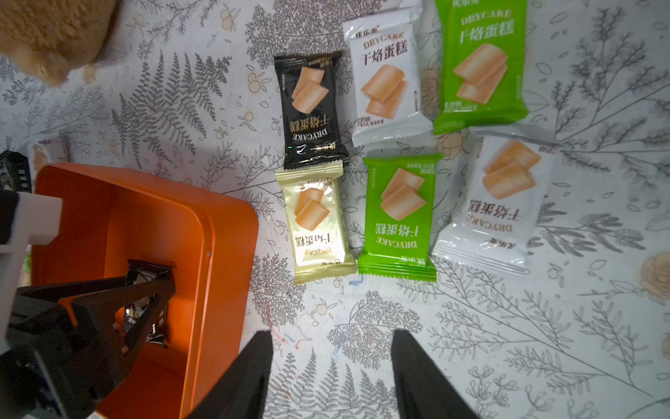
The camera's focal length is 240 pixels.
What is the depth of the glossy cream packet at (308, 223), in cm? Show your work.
Real size ≈ 4.4 cm
Edges: (288, 227), (342, 217)
Size in the image = √((342 − 288)² + (227 − 217)²) = 55 px
Depth = focal length × real size / size in the image = 240 × 4.4 / 55 = 19.2 cm
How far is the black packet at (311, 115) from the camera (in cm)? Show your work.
Real size ≈ 7.8 cm
Edges: (307, 56), (316, 164)
Size in the image = √((316 − 307)² + (164 − 56)²) = 108 px
Depth = focal length × real size / size in the image = 240 × 7.8 / 108 = 17.3 cm
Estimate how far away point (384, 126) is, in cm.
16.1
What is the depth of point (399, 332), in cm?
9.2
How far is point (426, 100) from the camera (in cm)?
16.5
